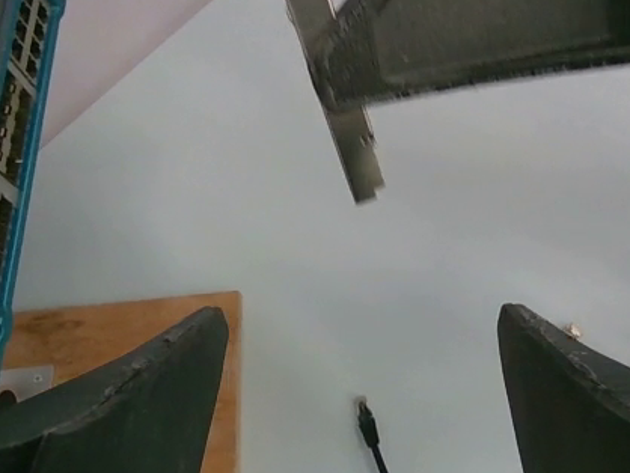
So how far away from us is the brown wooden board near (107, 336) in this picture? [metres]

0.564 metres from the camera.

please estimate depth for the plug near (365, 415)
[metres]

About 0.492 metres from the camera.

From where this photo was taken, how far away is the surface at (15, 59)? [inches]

Maybe 13.0 inches.

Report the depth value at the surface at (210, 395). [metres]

Roughly 0.144 metres.

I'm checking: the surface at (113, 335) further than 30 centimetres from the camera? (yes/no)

Yes

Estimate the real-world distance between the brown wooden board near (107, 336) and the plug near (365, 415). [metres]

roughly 0.253 metres

